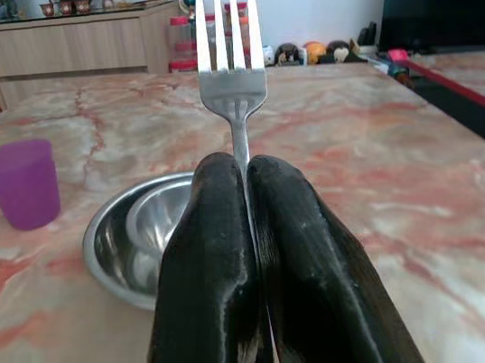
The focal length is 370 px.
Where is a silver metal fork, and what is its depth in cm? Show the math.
Pixel: (234, 92)
Opposite edges: (200, 87), (265, 79)
Span in pixels = √((265 − 200)² + (87 − 79)²) = 65 px
Actual span ≈ 2.3 cm
Distance = focal length × actual span ÷ span in pixels = 370 × 2.3 ÷ 65 = 13.1 cm
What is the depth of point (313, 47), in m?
1.201
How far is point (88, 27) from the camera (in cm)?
87.7
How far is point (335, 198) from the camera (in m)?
0.324
